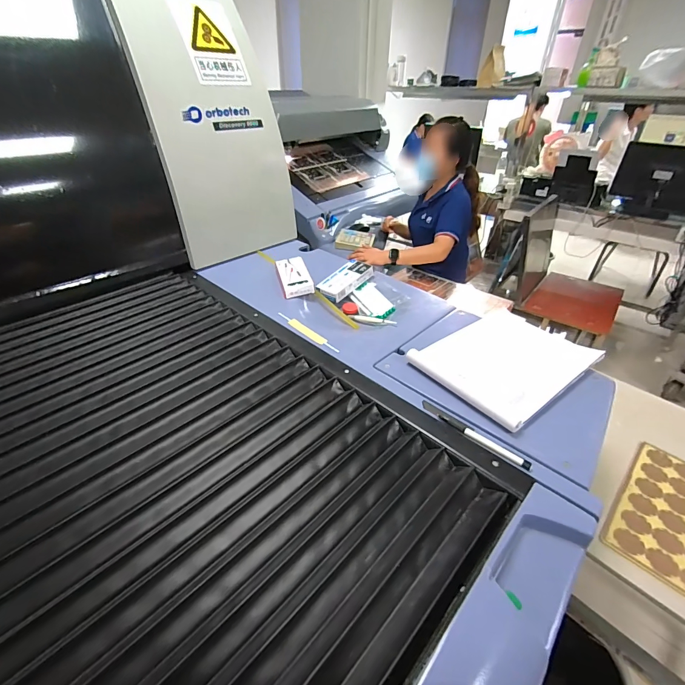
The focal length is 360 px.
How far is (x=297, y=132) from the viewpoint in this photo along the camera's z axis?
1875mm

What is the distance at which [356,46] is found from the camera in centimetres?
230.5

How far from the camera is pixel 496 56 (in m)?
2.20

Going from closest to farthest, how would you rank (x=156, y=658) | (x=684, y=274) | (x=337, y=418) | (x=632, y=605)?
1. (x=156, y=658)
2. (x=337, y=418)
3. (x=632, y=605)
4. (x=684, y=274)

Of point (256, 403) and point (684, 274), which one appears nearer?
point (256, 403)

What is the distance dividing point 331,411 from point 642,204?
8.008 feet

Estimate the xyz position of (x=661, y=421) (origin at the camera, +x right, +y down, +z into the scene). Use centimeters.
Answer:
(73.9, 18.2, 84.4)

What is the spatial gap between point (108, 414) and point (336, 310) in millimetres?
489

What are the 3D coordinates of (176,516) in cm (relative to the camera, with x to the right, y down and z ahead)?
(-20.7, 21.7, 45.3)

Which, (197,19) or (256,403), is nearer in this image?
(256,403)

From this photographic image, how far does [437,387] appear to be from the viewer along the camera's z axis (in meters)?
0.62

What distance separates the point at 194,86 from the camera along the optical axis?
2.903 feet

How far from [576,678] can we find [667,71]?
255.8cm

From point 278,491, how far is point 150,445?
0.20 m

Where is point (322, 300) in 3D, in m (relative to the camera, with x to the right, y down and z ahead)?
(-0.047, -0.099, 0.871)

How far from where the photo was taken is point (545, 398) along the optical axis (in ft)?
1.89

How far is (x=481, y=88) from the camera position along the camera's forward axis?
2.31 m

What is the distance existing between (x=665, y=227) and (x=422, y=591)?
103.42 inches

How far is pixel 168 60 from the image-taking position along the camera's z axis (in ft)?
2.77

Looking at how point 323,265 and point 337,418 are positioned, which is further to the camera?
point 323,265

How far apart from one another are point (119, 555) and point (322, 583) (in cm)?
23.4

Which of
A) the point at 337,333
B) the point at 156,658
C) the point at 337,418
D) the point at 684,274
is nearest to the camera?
the point at 156,658

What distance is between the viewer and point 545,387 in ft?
1.97
